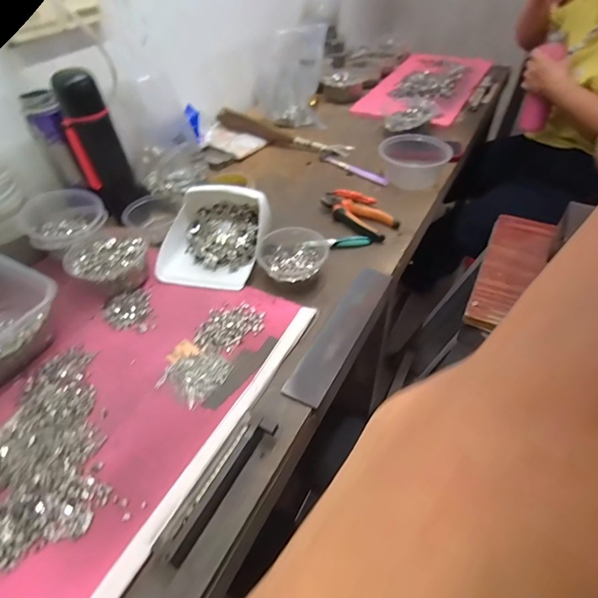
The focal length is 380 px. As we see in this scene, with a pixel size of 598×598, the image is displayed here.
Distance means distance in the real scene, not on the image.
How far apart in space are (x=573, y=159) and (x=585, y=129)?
0.084 m

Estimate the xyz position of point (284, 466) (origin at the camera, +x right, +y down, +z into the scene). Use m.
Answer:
(-0.016, 0.180, 0.407)

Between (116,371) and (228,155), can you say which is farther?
(228,155)

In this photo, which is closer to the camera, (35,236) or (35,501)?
(35,501)

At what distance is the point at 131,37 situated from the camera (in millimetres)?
745

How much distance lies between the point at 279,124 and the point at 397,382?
82.8 cm

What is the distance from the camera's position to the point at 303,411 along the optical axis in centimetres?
43.9

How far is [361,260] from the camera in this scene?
0.620 metres

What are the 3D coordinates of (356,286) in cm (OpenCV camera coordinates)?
(8.6, -1.9, 56.1)

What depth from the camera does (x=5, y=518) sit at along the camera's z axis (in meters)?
0.356

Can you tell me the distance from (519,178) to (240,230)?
0.882m

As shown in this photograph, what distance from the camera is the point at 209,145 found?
0.868 m

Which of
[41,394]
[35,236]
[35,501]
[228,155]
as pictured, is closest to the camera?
[35,501]

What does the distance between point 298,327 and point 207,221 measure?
0.845 ft

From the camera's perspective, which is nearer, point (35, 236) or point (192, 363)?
point (192, 363)

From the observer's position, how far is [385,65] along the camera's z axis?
1190 mm

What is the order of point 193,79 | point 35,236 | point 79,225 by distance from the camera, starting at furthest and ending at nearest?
1. point 193,79
2. point 79,225
3. point 35,236

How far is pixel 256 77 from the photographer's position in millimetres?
946

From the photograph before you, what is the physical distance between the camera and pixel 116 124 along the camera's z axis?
0.683 m

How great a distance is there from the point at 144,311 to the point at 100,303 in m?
0.076

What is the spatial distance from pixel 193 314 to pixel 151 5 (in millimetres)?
801

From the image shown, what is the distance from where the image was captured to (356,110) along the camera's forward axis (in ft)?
3.344

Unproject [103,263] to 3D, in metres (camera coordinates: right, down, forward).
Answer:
(-0.279, -0.050, 0.539)
